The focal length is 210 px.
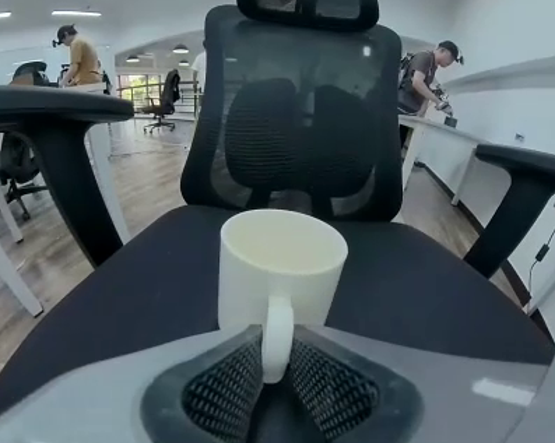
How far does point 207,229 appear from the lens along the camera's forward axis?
0.31 metres

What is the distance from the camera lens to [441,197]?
6.903 feet

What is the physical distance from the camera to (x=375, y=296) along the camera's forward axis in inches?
8.61

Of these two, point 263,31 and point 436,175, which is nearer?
point 263,31

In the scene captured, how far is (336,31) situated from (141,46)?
5.26 m

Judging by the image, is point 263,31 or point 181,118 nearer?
point 263,31

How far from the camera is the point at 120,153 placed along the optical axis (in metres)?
2.37

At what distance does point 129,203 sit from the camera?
4.406 feet

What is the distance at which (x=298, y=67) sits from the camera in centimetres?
41.4

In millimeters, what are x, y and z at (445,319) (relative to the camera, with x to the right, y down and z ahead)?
(187, 108, 188)

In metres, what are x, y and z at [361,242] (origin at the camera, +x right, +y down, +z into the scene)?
(0.131, 0.033, 0.318)

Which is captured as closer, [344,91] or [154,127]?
[344,91]

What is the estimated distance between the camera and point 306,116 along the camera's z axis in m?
0.42

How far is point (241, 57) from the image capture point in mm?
407

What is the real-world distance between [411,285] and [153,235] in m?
0.35

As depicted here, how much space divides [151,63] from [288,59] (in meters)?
5.32

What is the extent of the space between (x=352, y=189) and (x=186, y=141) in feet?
10.34

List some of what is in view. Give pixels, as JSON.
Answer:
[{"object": "cup", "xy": [281, 270]}]
